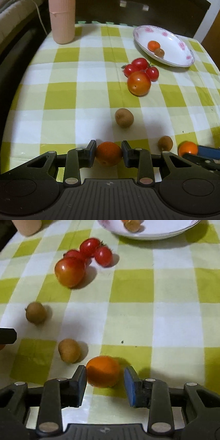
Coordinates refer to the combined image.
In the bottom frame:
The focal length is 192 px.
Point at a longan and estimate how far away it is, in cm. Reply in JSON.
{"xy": [132, 224], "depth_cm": 25.9}
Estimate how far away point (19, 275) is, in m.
0.302
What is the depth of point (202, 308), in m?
0.197
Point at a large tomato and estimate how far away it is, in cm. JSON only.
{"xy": [69, 271], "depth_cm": 23.2}
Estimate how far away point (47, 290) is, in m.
0.266
